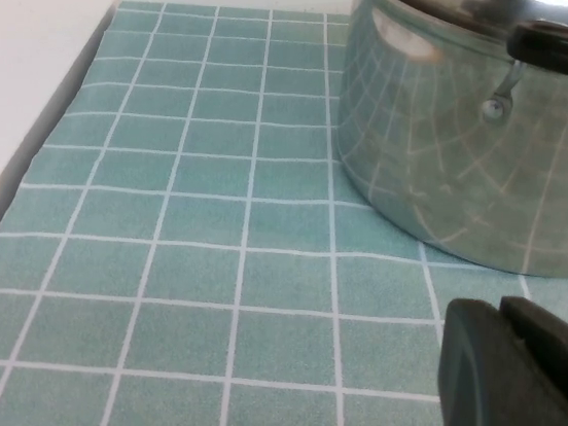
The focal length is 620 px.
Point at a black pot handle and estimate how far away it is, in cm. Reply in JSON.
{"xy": [549, 45], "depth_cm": 15.9}
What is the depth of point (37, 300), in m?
0.24
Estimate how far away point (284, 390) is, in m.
0.22
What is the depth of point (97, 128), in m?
0.33
